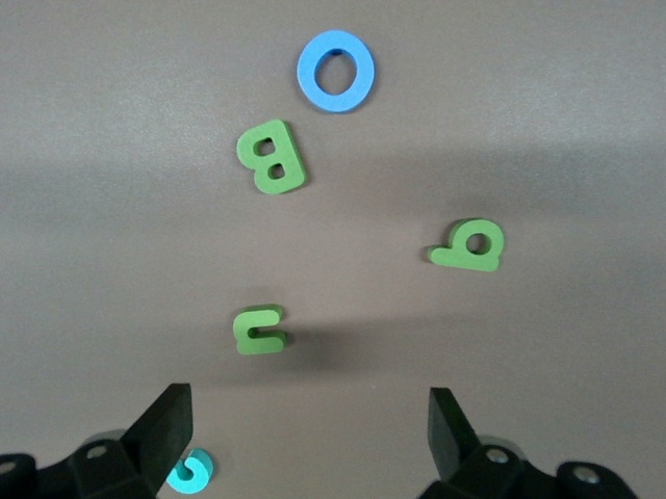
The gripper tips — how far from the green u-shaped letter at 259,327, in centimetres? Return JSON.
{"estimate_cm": 5.8}
